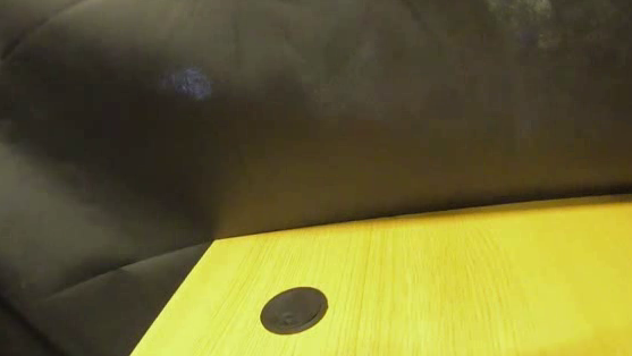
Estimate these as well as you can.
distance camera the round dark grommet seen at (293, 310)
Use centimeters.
Around 25.4 centimeters.

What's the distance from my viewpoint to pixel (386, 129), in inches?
Around 11.8 inches.

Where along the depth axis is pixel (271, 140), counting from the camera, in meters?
Around 0.320 meters.

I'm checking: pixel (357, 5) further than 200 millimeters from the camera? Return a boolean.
True

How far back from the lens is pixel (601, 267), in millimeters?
Around 212 millimeters.

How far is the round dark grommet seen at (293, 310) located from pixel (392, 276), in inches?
Around 3.3 inches.

